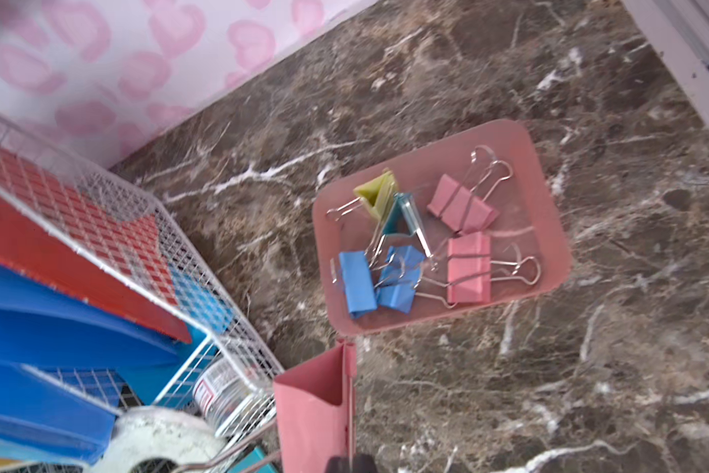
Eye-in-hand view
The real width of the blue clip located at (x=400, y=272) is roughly 0.031 metres.
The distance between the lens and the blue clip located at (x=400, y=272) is 0.286 metres.
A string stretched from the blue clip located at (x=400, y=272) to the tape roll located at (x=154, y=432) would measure 0.236 metres.
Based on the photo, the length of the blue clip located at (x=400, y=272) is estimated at 0.052 metres.
